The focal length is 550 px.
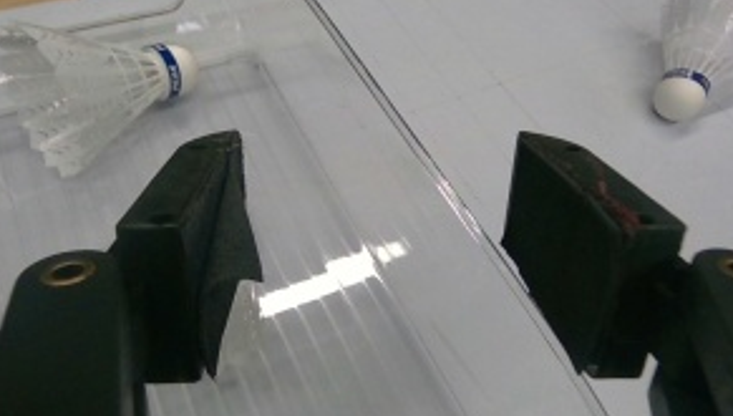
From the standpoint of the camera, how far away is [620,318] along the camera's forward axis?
0.084 meters

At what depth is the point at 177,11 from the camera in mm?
313

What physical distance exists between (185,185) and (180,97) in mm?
208

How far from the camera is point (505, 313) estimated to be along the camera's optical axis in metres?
0.236

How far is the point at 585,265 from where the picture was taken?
0.088 m

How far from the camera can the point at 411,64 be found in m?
0.317

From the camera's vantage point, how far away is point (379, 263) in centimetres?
24.1

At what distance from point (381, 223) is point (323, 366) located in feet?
0.237

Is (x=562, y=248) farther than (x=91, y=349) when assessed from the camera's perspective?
Yes

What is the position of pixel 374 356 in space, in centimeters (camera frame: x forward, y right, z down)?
(21.7, 0.3, 5.9)

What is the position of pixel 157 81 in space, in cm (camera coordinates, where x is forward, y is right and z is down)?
(24.8, -9.6, -5.8)

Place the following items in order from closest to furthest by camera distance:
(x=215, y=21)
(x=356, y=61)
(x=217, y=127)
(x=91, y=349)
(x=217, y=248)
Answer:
(x=91, y=349), (x=217, y=248), (x=356, y=61), (x=217, y=127), (x=215, y=21)

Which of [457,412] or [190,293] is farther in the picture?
[457,412]

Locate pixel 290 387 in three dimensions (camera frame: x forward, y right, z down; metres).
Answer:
(0.205, -0.029, 0.068)

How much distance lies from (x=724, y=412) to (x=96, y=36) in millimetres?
318

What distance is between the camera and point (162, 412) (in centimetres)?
19.3

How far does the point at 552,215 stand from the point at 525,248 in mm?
12

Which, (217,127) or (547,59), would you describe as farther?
(547,59)

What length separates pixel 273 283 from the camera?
22.8cm

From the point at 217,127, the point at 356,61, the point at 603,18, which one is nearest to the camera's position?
the point at 356,61

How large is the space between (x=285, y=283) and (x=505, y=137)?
145 mm

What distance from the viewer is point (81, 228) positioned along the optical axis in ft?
0.751

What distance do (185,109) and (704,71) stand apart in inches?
11.15
